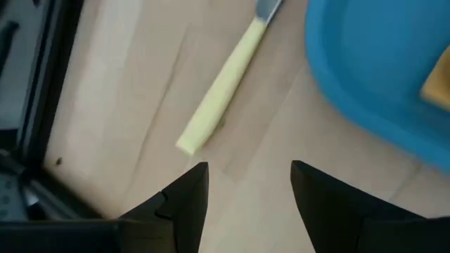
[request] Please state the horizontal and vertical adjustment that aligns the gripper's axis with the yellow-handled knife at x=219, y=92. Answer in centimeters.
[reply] It's 1.6 centimeters left and 2.3 centimeters up.
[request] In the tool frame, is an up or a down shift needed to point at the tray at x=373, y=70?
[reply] To aim directly at the tray at x=373, y=70, the end effector must shift, in its own frame, up.
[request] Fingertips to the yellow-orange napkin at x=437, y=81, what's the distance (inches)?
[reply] Distance is 4.3 inches.
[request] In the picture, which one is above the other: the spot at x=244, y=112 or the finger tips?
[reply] The spot at x=244, y=112 appears above the finger tips in the picture.
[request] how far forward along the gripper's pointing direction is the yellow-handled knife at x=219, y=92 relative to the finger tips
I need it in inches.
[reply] Looks like 2.9 inches.
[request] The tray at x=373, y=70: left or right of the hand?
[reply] Right!
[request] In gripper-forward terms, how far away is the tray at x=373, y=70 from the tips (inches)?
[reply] 1.8 inches in the pointing direction.
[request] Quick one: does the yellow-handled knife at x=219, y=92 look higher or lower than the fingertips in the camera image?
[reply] In the camera image, the yellow-handled knife at x=219, y=92 appears higher than the fingertips.
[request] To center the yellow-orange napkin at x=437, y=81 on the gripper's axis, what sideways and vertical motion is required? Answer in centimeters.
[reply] It's 9.9 centimeters right and 3.9 centimeters up in the gripper's frame.
